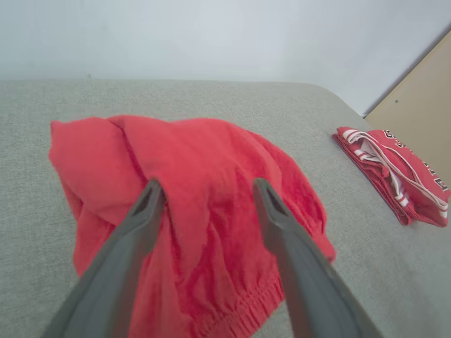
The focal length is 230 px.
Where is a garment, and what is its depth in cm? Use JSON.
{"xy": [414, 191], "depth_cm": 29.6}
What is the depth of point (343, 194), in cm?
29.0
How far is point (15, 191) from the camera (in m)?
0.167
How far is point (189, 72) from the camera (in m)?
0.532
